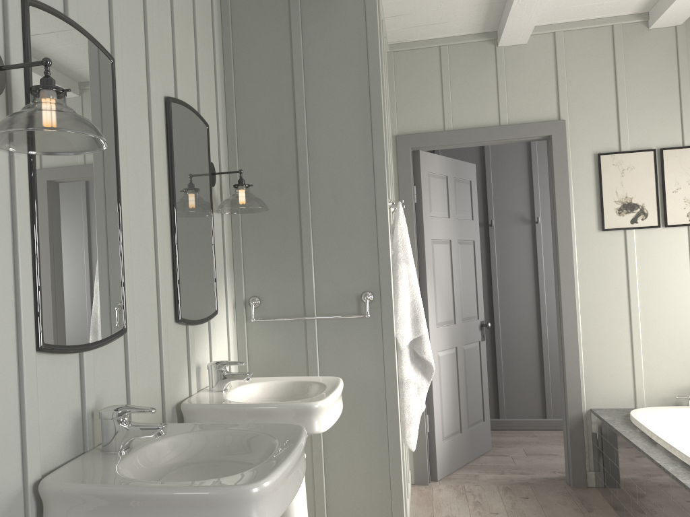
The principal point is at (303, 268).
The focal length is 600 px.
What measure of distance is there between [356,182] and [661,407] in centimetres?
219

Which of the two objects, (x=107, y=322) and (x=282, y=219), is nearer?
(x=107, y=322)

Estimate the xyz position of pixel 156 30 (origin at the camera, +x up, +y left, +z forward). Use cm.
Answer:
(86, 53, 216)

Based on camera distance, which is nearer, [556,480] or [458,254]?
[556,480]

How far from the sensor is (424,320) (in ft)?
9.36

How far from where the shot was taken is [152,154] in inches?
80.6

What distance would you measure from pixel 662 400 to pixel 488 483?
3.69 ft

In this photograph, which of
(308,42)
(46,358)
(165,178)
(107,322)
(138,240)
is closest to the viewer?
(46,358)

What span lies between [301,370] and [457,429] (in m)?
1.65

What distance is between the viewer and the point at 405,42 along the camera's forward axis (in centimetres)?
375

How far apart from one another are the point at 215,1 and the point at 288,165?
2.75ft

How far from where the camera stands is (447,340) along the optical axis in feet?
12.9

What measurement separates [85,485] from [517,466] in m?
3.38

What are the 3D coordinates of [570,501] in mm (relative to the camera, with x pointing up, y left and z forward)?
(-1309, -1491, 3328)

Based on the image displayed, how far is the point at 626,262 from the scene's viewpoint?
3.51m

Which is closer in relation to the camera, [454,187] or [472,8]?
[472,8]

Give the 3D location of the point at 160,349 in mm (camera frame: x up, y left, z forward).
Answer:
(-278, 490, 2036)

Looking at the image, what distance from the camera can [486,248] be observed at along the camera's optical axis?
492 cm

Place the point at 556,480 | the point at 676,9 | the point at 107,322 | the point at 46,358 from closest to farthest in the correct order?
the point at 46,358, the point at 107,322, the point at 676,9, the point at 556,480

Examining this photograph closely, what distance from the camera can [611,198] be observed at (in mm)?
3516

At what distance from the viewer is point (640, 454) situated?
2745mm

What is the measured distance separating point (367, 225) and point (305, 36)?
96 cm

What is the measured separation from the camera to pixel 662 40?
3482 mm
